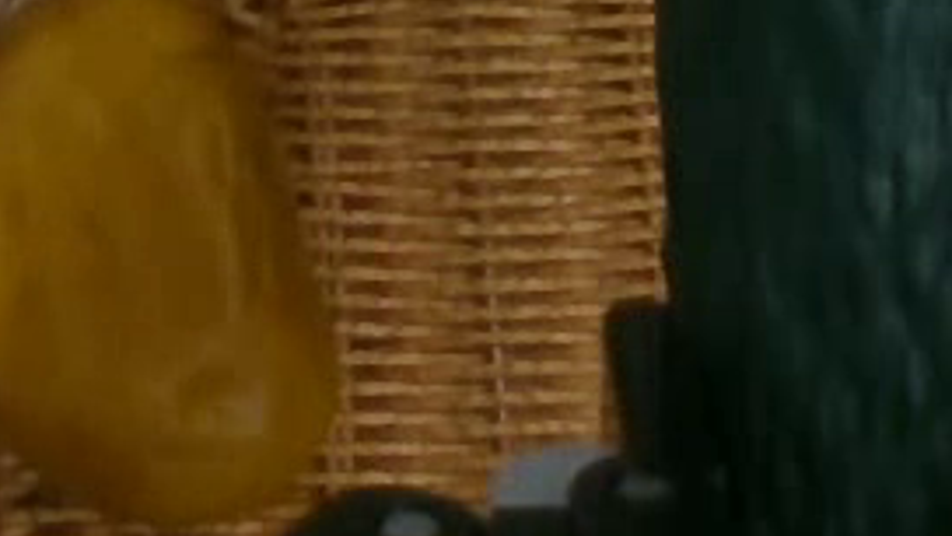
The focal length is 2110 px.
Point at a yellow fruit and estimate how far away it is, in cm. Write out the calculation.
Position in the image: (141, 324)
Opposite edges: (49, 3), (197, 521)
Span in the image = sqrt((197 - 49)**2 + (521 - 3)**2) = 539 px
True span ~ 8.7 cm
Distance from the camera = focal length * true span / span in the image = 2110 * 8.7 / 539 = 34.1 cm
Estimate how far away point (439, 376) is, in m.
0.368
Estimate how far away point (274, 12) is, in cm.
38.8
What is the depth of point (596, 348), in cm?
36.8
